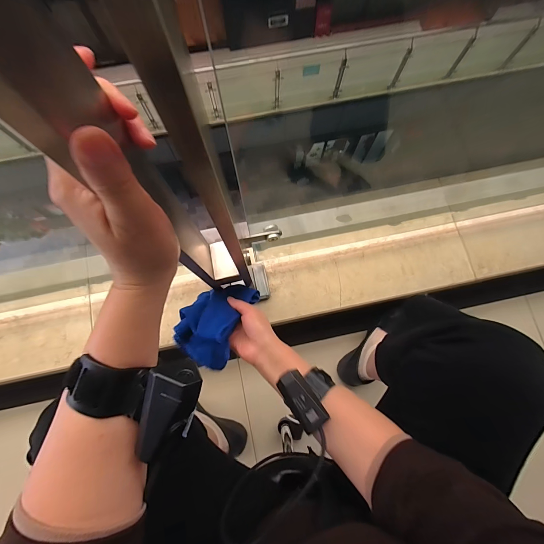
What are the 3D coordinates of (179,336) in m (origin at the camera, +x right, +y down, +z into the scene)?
(-0.142, 0.098, 0.432)

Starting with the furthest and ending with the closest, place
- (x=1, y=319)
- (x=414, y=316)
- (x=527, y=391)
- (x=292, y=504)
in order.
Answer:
(x=1, y=319), (x=414, y=316), (x=292, y=504), (x=527, y=391)

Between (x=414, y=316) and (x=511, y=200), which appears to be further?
(x=511, y=200)

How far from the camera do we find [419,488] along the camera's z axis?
0.252m

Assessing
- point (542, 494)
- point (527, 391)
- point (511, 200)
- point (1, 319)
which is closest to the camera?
point (527, 391)

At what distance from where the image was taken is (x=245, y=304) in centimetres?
44.8

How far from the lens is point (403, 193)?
2.304ft

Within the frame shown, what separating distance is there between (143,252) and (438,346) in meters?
0.335

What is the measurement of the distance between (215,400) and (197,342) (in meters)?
0.363

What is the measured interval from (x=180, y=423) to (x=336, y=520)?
0.258 m

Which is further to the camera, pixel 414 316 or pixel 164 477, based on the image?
pixel 414 316

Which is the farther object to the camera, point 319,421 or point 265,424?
point 265,424

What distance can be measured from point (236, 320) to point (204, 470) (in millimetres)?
217

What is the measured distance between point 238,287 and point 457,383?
1.093 ft

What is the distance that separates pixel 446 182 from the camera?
0.717 meters

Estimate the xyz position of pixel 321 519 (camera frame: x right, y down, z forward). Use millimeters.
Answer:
(58, 288, 330)

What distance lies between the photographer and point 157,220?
17.1 centimetres

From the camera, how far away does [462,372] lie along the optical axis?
1.046ft

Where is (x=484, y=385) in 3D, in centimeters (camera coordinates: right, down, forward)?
(23.2, 12.4, 30.9)

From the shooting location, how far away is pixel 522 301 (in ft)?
2.814

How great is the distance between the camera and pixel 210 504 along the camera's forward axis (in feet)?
1.269

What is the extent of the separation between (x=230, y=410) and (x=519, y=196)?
89.7cm

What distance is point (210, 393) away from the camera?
0.726 meters
